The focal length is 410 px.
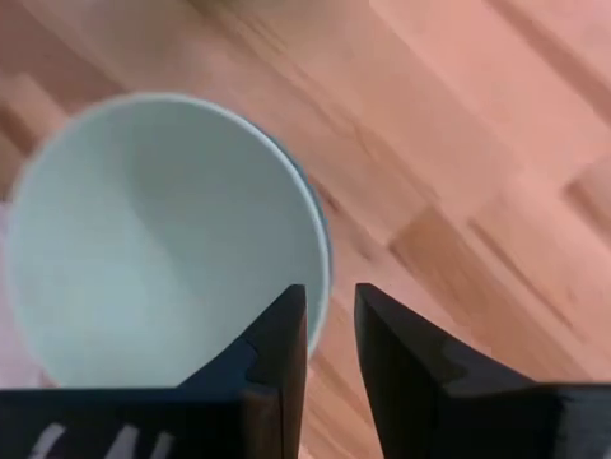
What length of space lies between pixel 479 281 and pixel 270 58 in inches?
7.36

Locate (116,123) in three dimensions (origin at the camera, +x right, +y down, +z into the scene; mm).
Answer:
(-88, -49, 190)

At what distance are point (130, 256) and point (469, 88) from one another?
217 mm

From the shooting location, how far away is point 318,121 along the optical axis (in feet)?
0.837

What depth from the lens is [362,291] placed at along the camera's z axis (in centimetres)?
10.1

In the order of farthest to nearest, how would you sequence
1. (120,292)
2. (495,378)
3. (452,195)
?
1. (452,195)
2. (120,292)
3. (495,378)

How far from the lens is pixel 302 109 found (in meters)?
0.255

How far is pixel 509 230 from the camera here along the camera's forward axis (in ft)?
0.819

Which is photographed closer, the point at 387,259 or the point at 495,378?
the point at 495,378

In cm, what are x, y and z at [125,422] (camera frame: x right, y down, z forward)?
(-1.6, 1.7, 3.5)

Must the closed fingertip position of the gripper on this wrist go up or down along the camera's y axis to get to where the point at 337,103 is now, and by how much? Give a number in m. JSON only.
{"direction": "up", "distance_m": 0.095}

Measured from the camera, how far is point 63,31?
0.268 m

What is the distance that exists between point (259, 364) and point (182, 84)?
239mm

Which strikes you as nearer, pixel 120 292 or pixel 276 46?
pixel 120 292

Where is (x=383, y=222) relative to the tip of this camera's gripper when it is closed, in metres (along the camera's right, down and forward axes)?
(0.041, -0.023, 0.149)

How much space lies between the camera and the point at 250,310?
23.4 cm

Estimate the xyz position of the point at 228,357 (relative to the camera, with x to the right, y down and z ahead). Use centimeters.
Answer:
(-1.3, 2.1, 6.7)

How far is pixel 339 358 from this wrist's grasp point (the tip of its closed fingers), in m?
0.178

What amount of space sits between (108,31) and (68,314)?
181mm

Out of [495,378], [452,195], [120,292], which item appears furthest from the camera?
[452,195]

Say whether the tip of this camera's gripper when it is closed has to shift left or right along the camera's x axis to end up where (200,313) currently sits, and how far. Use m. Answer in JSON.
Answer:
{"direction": "left", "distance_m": 0.068}

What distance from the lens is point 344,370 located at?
0.274m

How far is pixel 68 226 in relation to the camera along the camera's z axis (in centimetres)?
20.6

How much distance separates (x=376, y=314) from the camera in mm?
86

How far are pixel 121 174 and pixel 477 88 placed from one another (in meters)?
0.204

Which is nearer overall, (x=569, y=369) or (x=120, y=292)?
(x=120, y=292)

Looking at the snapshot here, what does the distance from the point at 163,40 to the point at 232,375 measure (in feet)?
0.844
